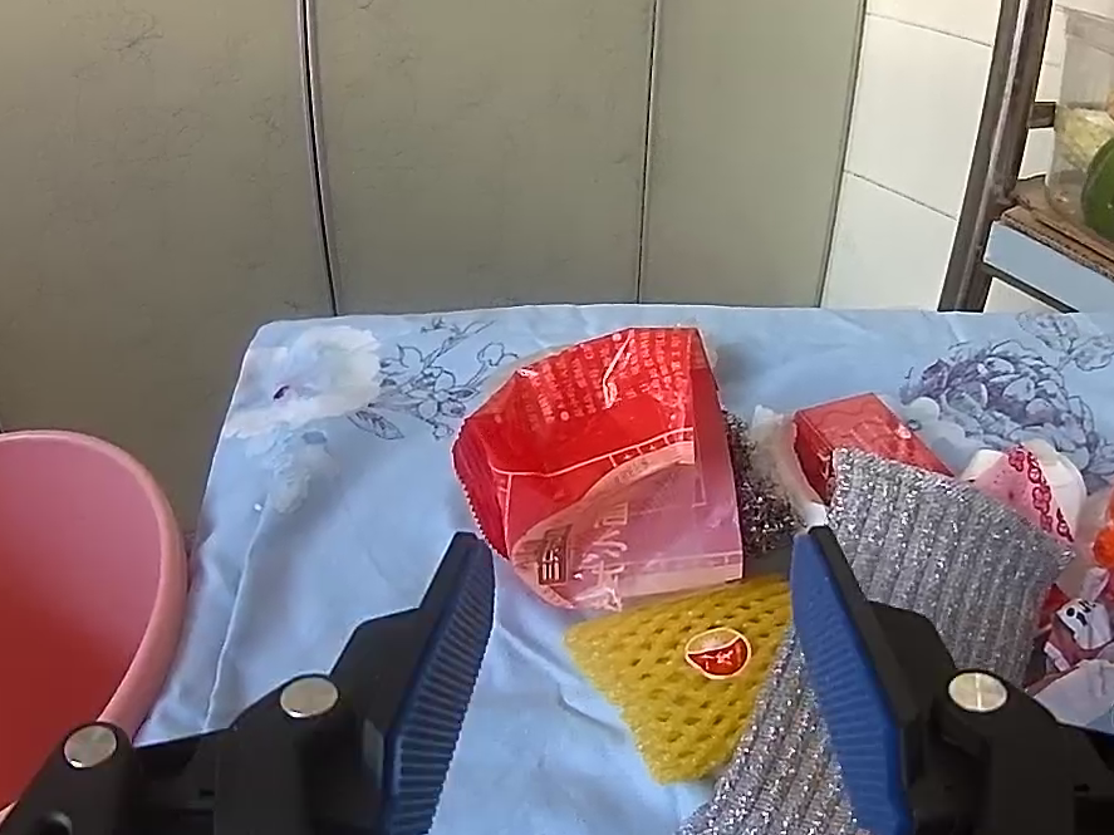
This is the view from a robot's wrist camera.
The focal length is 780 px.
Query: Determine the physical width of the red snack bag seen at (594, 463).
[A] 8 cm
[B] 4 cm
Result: [A] 8 cm
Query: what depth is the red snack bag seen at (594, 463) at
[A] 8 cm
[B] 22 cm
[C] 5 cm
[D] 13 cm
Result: [B] 22 cm
